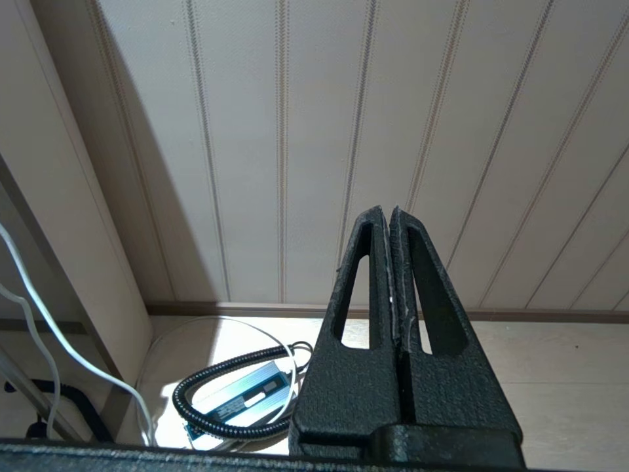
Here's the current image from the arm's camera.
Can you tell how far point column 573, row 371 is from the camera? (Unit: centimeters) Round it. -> 79 centimeters
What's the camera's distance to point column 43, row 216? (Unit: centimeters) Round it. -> 55 centimeters
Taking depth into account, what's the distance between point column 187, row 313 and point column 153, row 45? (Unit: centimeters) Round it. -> 59 centimeters
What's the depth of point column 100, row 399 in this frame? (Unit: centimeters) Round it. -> 84 centimeters
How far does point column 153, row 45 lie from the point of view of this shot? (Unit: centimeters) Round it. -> 58 centimeters
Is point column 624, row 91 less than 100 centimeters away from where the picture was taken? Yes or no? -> Yes
